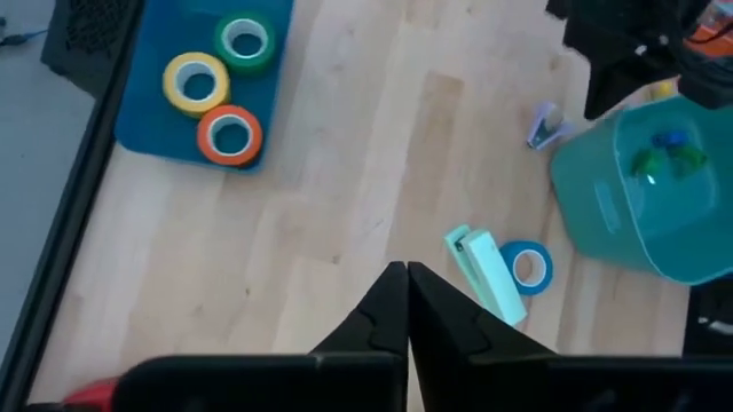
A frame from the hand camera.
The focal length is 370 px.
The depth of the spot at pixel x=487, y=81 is 18 in.
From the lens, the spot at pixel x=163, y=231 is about 15 in away.
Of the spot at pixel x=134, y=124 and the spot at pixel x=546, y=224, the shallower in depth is the spot at pixel x=134, y=124.
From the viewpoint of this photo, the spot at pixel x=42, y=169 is 43 in away.
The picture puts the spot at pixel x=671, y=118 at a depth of 19 in.
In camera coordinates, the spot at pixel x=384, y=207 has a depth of 17 in.
